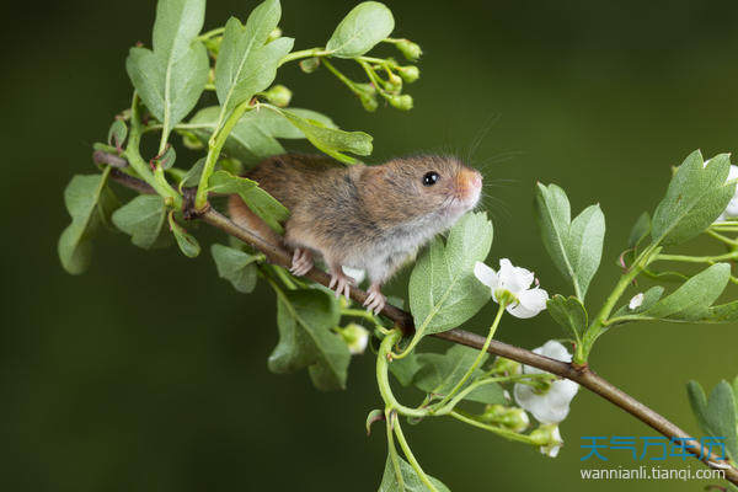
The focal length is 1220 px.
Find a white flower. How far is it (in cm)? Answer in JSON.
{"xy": [555, 391], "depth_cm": 24.3}
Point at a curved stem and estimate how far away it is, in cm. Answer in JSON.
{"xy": [215, 153], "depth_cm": 22.4}
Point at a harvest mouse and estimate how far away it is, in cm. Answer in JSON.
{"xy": [362, 210], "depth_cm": 25.6}
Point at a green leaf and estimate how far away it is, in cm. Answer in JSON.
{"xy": [255, 132], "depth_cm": 26.4}
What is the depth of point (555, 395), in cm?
24.3
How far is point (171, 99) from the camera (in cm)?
24.7
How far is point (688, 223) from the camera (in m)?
0.219
